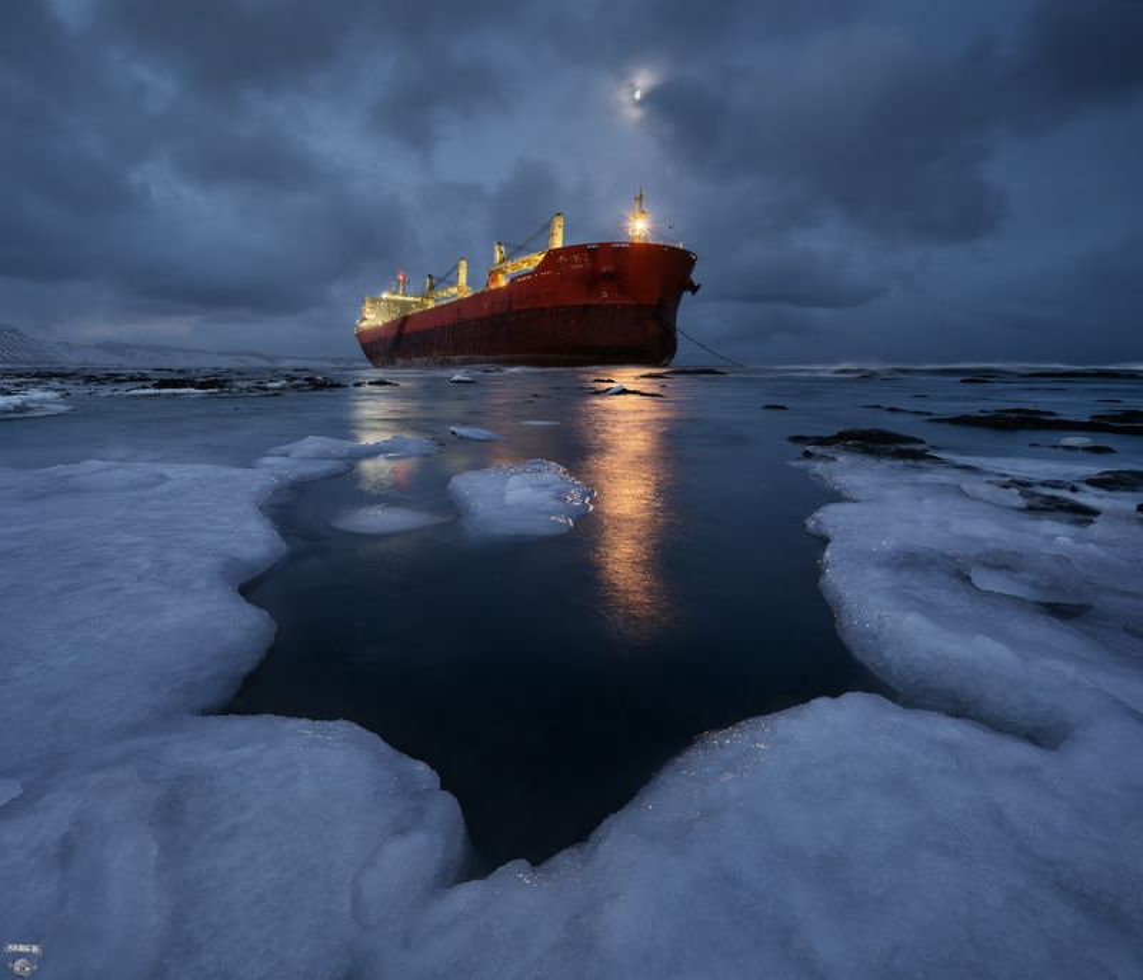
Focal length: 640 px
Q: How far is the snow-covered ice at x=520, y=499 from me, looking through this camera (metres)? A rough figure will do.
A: 3.4 m
